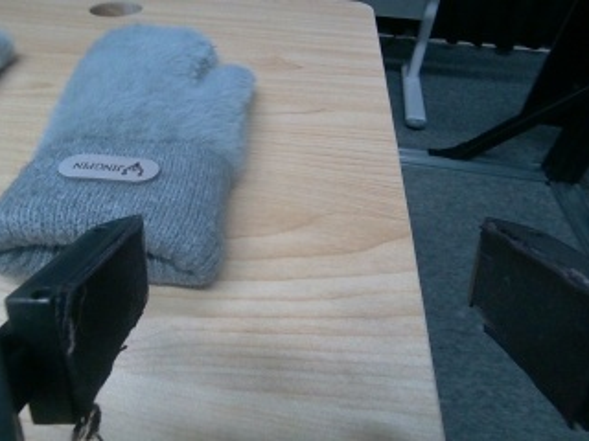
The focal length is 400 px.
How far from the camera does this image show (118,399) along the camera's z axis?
0.116 metres

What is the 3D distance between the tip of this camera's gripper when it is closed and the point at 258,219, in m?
0.067

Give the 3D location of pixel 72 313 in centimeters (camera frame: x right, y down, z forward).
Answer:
(-3.5, 1.5, 6.1)

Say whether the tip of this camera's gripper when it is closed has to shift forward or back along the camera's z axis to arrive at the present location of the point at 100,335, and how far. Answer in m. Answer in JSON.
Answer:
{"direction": "back", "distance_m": 0.043}

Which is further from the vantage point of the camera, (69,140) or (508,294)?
(69,140)

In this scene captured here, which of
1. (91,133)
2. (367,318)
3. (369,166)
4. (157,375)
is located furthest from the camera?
(369,166)

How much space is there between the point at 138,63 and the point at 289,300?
0.161 m

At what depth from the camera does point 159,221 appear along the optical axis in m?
0.133

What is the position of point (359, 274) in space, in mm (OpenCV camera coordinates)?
(25, 21, 159)

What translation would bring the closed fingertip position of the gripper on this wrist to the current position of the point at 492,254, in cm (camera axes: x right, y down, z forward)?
(4.1, 0.1, -2.4)

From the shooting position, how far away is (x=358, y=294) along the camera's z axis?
0.152 metres

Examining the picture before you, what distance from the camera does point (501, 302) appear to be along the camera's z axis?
0.086 m

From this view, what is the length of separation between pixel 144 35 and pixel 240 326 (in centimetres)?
20.4

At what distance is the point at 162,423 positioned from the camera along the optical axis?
11.2 cm

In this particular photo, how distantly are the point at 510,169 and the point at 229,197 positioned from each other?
130.7 cm

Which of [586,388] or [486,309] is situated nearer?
[586,388]

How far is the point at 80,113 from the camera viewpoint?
0.589 ft

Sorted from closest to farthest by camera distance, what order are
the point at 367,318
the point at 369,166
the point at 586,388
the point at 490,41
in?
1. the point at 586,388
2. the point at 367,318
3. the point at 369,166
4. the point at 490,41

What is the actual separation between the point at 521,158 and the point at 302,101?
50.70 inches

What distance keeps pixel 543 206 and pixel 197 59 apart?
1.230 m

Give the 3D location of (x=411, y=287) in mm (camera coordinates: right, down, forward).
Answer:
(44, 26, 157)

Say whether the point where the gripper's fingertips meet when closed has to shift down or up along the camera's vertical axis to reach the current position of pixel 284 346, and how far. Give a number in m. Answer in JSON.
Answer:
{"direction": "down", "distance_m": 0.036}

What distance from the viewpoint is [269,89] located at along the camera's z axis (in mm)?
269

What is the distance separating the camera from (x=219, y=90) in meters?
0.213

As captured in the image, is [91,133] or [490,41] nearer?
[91,133]

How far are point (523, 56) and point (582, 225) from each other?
1.298 m

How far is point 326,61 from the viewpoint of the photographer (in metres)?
0.308
